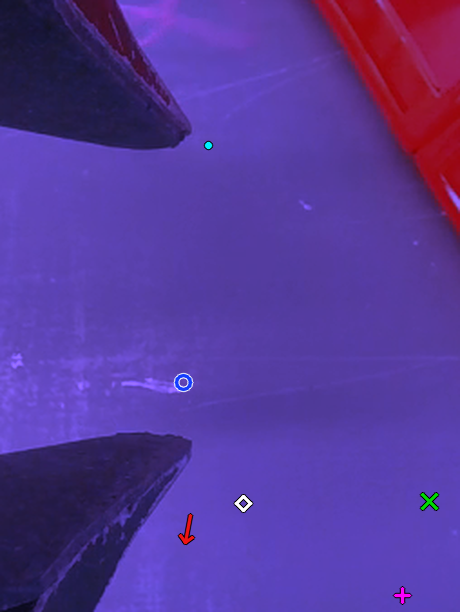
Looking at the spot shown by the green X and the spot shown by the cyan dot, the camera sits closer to the spot shown by the green X.
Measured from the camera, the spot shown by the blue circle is 31.6 cm away.
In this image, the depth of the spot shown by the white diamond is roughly 30.2 cm.
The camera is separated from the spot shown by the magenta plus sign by 29.1 cm.
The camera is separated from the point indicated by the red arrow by 29.8 cm.
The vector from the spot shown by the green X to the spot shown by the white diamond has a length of 8.0 cm.
